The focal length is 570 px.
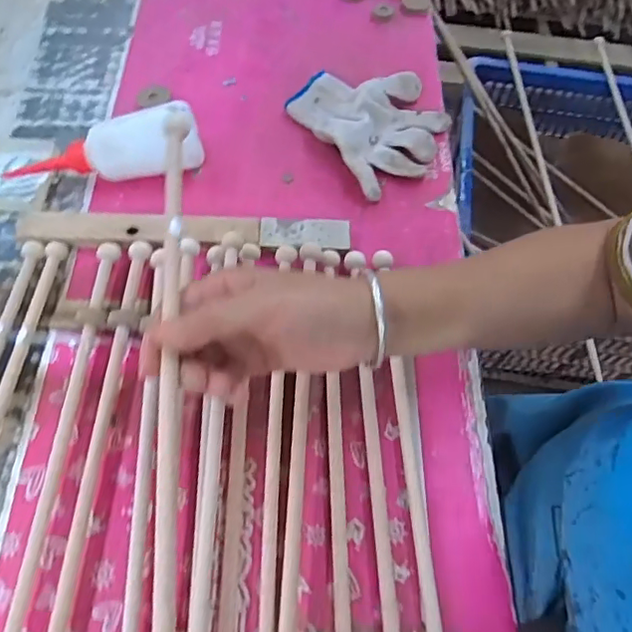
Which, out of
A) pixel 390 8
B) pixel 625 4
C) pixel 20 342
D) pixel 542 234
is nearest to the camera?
pixel 542 234

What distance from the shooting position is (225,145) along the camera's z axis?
1.845ft

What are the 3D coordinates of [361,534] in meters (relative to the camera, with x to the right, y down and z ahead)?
(0.033, 0.155, 0.416)

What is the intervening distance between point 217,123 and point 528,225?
2.581ft

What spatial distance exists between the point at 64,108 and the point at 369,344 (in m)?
0.45

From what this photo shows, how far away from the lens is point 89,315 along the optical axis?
46.6cm

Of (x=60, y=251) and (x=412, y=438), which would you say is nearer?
(x=412, y=438)

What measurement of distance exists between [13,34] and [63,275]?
0.33 metres

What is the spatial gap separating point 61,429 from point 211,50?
431 millimetres

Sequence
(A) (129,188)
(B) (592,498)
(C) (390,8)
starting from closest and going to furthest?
(B) (592,498) < (A) (129,188) < (C) (390,8)

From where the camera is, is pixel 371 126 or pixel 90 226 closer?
pixel 90 226

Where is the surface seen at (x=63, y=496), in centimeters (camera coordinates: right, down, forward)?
(-18.1, 12.8, 42.7)

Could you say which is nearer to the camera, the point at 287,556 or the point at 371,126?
the point at 287,556

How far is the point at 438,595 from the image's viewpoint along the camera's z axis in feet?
1.30

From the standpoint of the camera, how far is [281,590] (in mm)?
402

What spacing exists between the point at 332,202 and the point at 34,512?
1.144 feet

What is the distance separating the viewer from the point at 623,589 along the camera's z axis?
24.1 centimetres

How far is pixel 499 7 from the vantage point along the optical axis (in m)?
1.44

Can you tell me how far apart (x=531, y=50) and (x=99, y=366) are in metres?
1.34

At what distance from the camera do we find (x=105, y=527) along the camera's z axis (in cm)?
42.0

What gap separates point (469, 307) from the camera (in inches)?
14.60

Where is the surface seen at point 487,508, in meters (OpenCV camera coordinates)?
(0.126, 0.140, 0.423)

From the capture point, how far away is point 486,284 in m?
0.37
